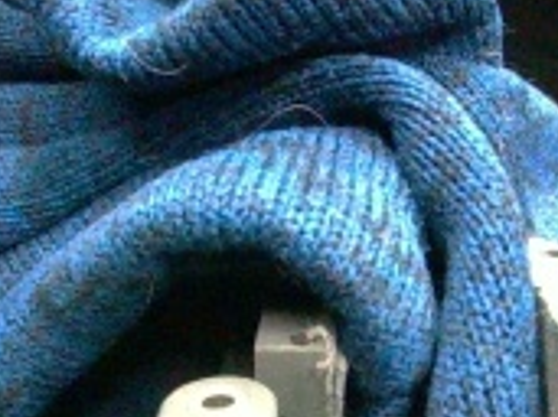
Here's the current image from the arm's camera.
Q: Now find how far the spot at pixel x=396, y=366 is from the spot at pixel x=425, y=122. Measure in inches. Number only.
A: 1.2
Q: The spot at pixel x=425, y=122 — depth (inches)? Number only.
A: 3.5
Q: If you stretched a string from the spot at pixel x=517, y=278 straight to the spot at pixel x=494, y=330, how long would it be (inches)? Number only.
A: 0.3
Q: Given 1.5 in, is the spot at pixel x=494, y=330 nearer the camera than that? True or false?
A: false
Q: What distance is the spot at pixel x=357, y=249 from the camera at (inches)? Number only.
A: 3.0
Q: How far into the scene is the spot at pixel x=432, y=330, counting from the camera (inches)? Number only.
A: 3.2
